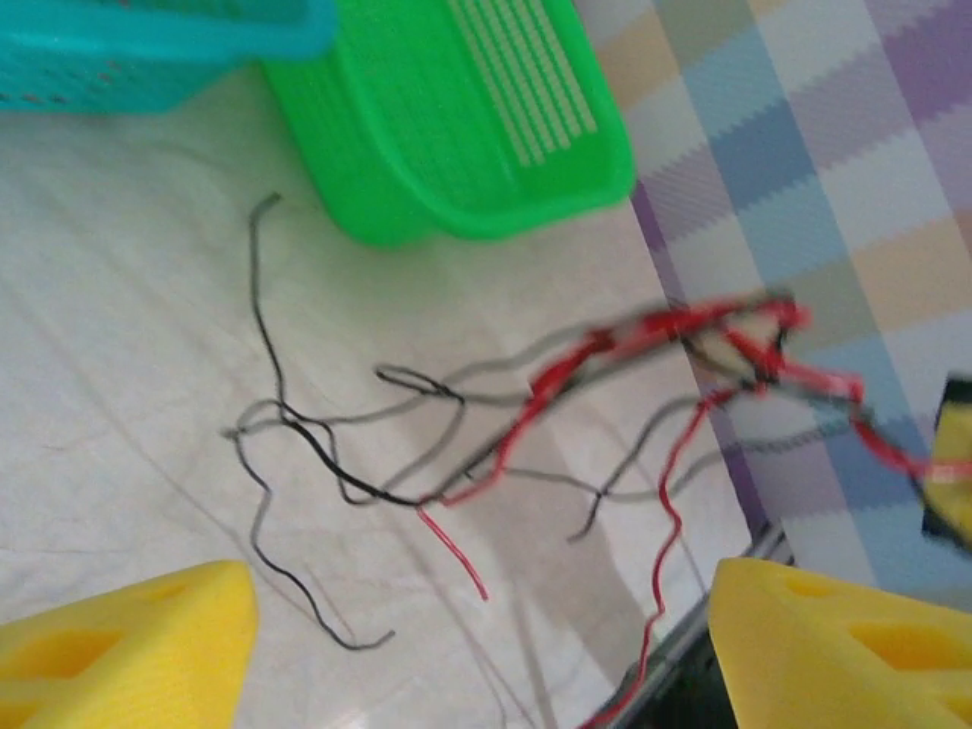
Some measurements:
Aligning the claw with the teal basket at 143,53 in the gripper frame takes 4.5 inches to the left and 3.1 inches up.
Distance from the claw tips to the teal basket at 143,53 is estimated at 8.3 inches.
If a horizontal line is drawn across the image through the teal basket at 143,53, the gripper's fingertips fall below it.
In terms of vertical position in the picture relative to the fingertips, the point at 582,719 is further down.
